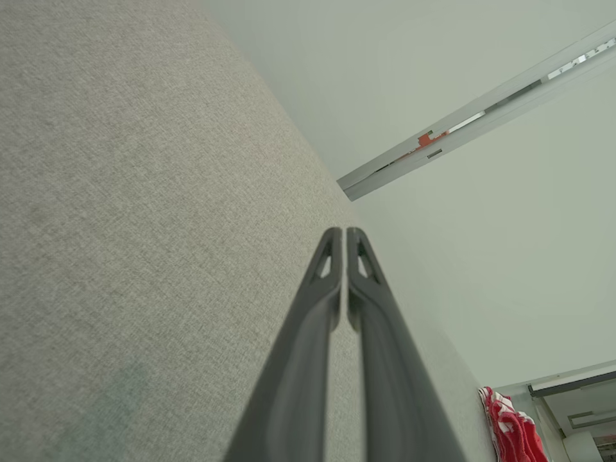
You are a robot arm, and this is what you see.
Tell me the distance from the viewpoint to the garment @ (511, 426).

It's about 502 millimetres away.

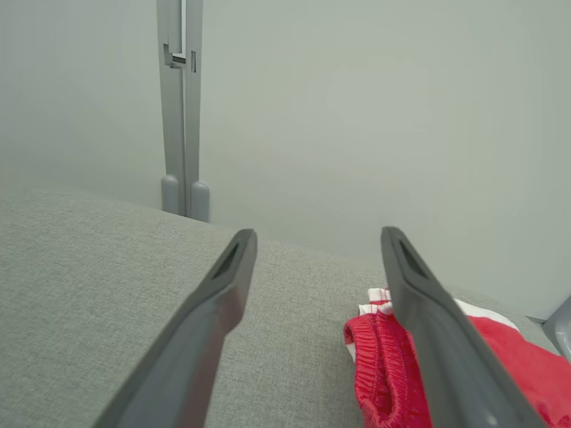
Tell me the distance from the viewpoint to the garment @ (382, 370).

It's about 192 millimetres away.

